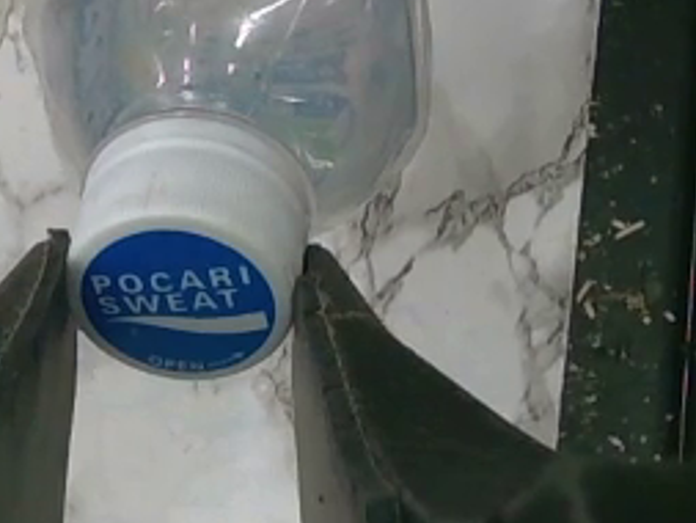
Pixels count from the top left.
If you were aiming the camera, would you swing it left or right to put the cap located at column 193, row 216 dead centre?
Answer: left
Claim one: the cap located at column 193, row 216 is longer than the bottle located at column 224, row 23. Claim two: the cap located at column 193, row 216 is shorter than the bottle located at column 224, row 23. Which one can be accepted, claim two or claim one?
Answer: claim two
